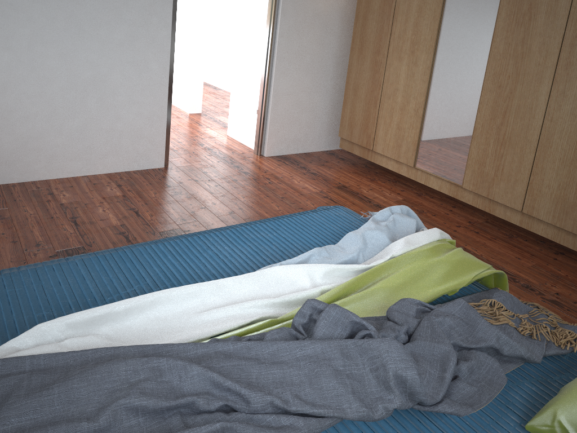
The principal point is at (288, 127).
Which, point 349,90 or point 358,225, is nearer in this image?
point 358,225

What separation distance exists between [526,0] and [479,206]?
1.37 metres

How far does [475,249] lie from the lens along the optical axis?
119 inches

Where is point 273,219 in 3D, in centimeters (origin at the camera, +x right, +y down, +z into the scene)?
(-7, 45, 240)

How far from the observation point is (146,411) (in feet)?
3.50

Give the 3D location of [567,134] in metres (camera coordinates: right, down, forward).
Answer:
(1.61, 0.04, 2.84)

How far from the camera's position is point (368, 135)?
414 cm

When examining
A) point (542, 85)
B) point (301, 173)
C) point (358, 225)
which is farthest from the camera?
point (301, 173)

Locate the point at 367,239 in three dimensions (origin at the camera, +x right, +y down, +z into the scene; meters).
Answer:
(0.34, 0.49, 2.14)

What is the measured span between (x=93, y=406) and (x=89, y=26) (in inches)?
105

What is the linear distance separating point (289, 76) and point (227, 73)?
10.2 feet

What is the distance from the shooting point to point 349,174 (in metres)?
4.15

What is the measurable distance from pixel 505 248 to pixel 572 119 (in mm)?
888

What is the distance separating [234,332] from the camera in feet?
4.72

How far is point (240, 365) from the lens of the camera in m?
1.21

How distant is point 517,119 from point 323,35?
189cm

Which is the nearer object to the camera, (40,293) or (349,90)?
(40,293)

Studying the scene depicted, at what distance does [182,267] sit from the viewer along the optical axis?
189cm

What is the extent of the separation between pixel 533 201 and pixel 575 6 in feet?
3.84

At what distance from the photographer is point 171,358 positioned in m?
1.18

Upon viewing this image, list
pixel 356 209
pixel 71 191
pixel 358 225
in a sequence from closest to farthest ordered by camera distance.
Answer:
pixel 358 225, pixel 71 191, pixel 356 209

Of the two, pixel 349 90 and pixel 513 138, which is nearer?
pixel 513 138

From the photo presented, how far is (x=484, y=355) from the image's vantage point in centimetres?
143
